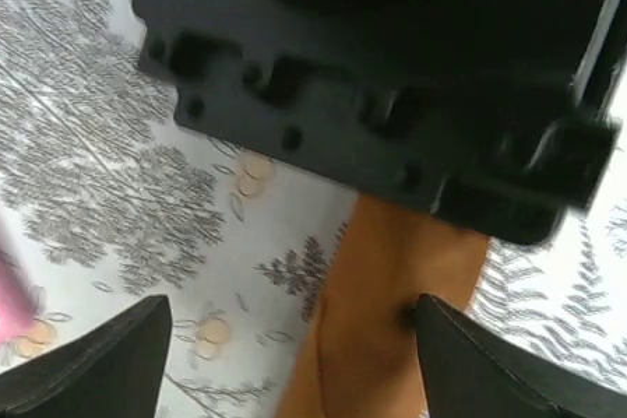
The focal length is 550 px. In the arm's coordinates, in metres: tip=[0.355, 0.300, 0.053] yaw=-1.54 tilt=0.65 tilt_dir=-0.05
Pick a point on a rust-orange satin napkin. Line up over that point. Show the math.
Rust-orange satin napkin: at (353, 401)
Going straight down, the gripper lands at: (286, 269)
Gap right in the image ≈ 0.020 m
Gap up in the image ≈ -0.036 m
Image right, in the arm's axes = (cos(yaw), sin(yaw)) = (cos(-1.54), sin(-1.54)) = (0.031, -1.000)
Image up, in the arm's axes = (-sin(yaw), cos(yaw)) = (1.000, 0.031)
Move = gap right * image right + gap up * image up = 0.020 * (0.031, -1.000) + (-0.036) * (1.000, 0.031) = (-0.035, -0.021) m
New position = tip + move = (0.355, 0.300) + (-0.035, -0.021) = (0.320, 0.279) m
Length of the move = sqrt((-0.035)^2 + (-0.021)^2) = 0.041 m
Lined up before the move (within 0.02 m)? 0.041 >= 0.02, so no
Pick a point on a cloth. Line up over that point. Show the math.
Cloth: at (9, 41)
Going straight down, the gripper lands at: (286, 269)
Gap right in the image ≈ -0.083 m
Gap up in the image ≈ 0.074 m
Image right, in the arm's axes = (cos(yaw), sin(yaw)) = (cos(-1.54), sin(-1.54)) = (0.031, -1.000)
Image up, in the arm's axes = (-sin(yaw), cos(yaw)) = (1.000, 0.031)
Move = gap right * image right + gap up * image up = -0.083 * (0.031, -1.000) + 0.074 * (1.000, 0.031) = (0.071, 0.085) m
New position = tip + move = (0.355, 0.300) + (0.071, 0.085) = (0.426, 0.385) m
Length of the move = sqrt(0.071^2 + 0.085^2) = 0.111 m
Lined up before the move (within 0.02 m)? 0.111 >= 0.02, so no
